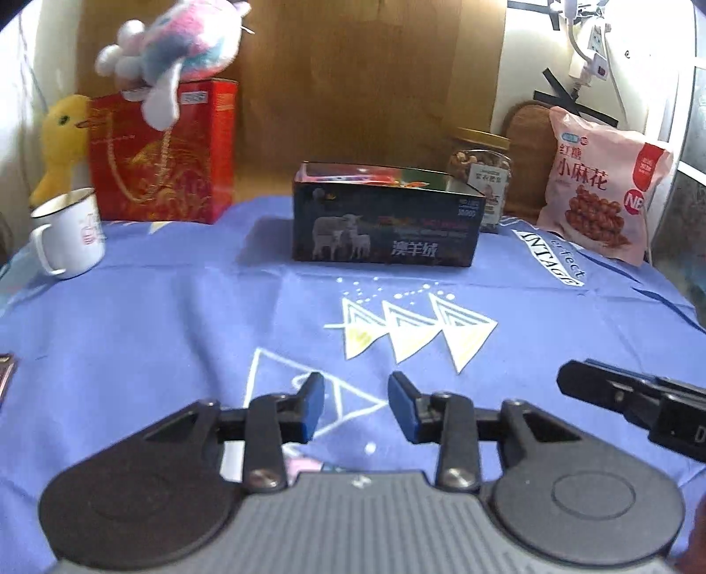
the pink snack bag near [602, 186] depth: 0.398m
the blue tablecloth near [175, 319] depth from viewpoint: 0.240m
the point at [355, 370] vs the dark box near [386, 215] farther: The dark box near [386, 215]
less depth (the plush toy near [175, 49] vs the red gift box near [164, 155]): The plush toy
